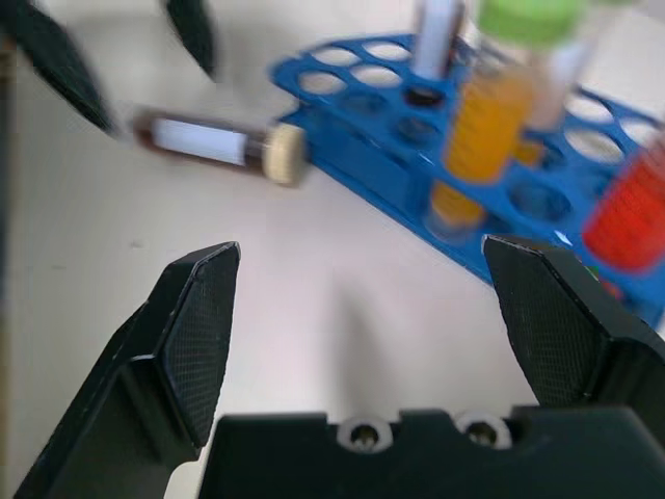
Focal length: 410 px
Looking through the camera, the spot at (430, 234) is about 0.219 meters away.
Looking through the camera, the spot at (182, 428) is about 0.068 meters away.
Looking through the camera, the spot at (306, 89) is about 0.251 meters away.
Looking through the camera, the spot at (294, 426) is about 0.052 meters away.
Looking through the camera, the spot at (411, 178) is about 0.207 meters away.
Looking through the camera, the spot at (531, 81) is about 0.154 meters away.
